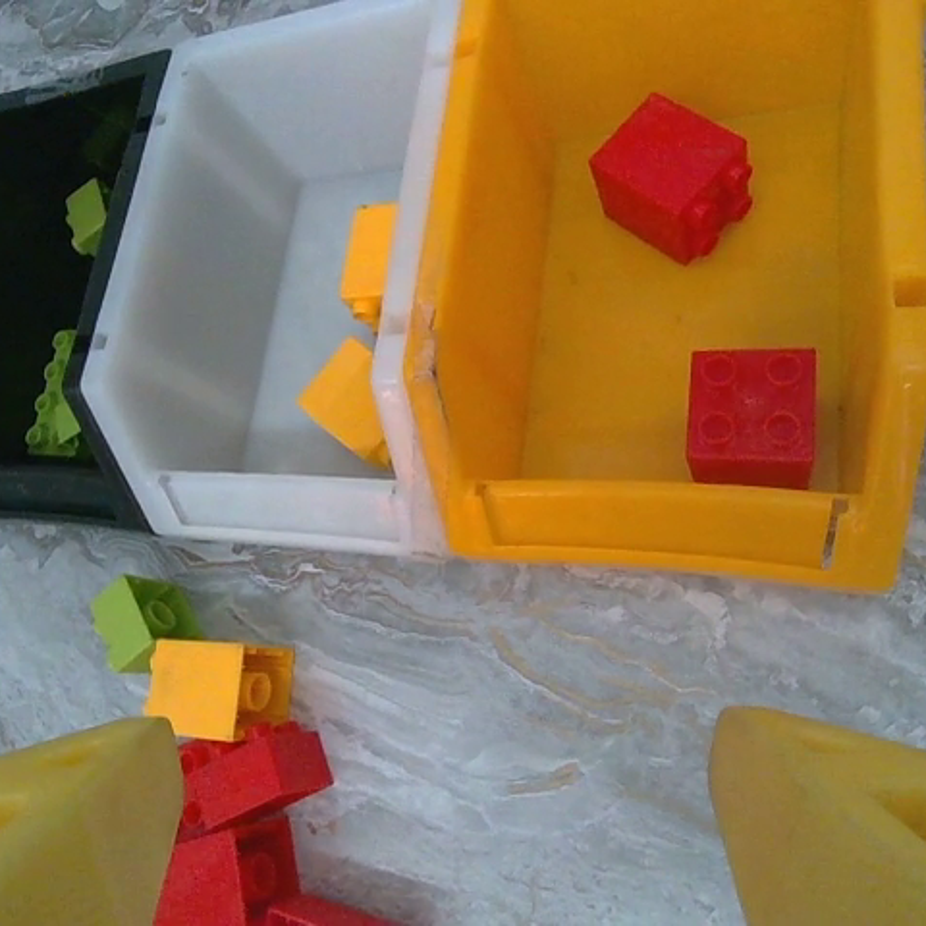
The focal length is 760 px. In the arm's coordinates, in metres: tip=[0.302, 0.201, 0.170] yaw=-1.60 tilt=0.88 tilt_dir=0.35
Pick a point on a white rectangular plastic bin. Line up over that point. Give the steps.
White rectangular plastic bin: pixel (294, 120)
Where the gripper would land: (656, 743)
Error right in the image ≈ -0.104 m
Error up in the image ≈ 0.236 m
Image right, in the arm's axes = (cos(yaw), sin(yaw)) = (cos(-1.60), sin(-1.60)) = (-0.029, -1.000)
Image up, in the arm's axes = (-sin(yaw), cos(yaw)) = (1.000, -0.029)
Move = error right · image right + error up · image up = -0.104 · (-0.029, -1.000) + 0.236 · (1.000, -0.029) = (0.239, 0.097) m
Goal = tip + move = (0.302, 0.201) + (0.239, 0.097) = (0.541, 0.298) m
Distance to move = √(0.239² + 0.097²) = 0.258 m
Lined up already (within 0.02 m)? 0.258 ≥ 0.02, so no
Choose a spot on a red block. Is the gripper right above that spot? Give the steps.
Red block: pixel (672, 174)
Where the gripper would land: (656, 743)
Error right in the image ≈ 0.032 m
Error up in the image ≈ 0.167 m
Image right, in the arm's axes = (cos(yaw), sin(yaw)) = (cos(-1.60), sin(-1.60)) = (-0.029, -1.000)
Image up, in the arm's axes = (-sin(yaw), cos(yaw)) = (1.000, -0.029)
Move = error right · image right + error up · image up = 0.032 · (-0.029, -1.000) + 0.167 · (1.000, -0.029) = (0.166, -0.037) m
Goal = tip + move = (0.302, 0.201) + (0.166, -0.037) = (0.468, 0.164) m
Distance to move = √(0.166² + (-0.037)²) = 0.170 m
Lined up (within 0.02 m)? 0.170 ≥ 0.02, so no
